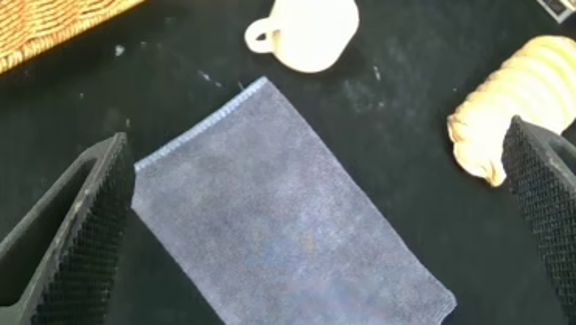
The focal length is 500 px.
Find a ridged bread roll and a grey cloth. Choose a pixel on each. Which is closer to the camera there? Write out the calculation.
Ridged bread roll: at (541, 86), depth ≈ 34.9 cm
Grey cloth: at (312, 280), depth ≈ 27.5 cm
Comparison: 27.5 < 34.9
Answer: grey cloth
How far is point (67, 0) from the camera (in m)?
0.28
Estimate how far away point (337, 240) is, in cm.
28.9
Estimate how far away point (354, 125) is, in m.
0.34
